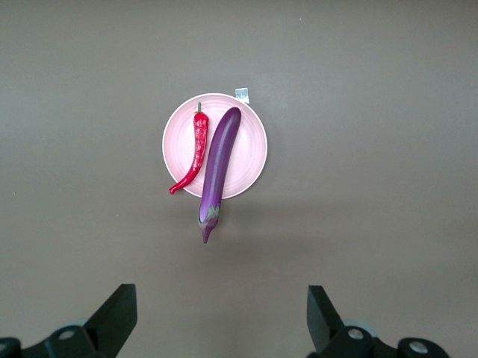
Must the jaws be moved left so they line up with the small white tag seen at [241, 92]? no
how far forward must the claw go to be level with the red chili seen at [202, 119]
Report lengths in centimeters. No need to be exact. approx. 39 cm
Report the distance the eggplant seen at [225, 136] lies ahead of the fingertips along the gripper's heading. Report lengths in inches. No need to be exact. approx. 14 in
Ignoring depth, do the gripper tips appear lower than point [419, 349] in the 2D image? no
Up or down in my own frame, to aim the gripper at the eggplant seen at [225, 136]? up
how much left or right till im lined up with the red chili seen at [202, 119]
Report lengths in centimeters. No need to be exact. 6 cm left
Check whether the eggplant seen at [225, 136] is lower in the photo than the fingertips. no
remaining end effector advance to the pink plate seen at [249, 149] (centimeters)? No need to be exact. approx. 40 cm
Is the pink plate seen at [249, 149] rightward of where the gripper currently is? yes
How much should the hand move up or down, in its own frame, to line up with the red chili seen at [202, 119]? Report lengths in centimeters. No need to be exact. 14 cm up
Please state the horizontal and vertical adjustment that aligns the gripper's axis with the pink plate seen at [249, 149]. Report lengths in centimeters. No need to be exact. 3 cm right and 9 cm up
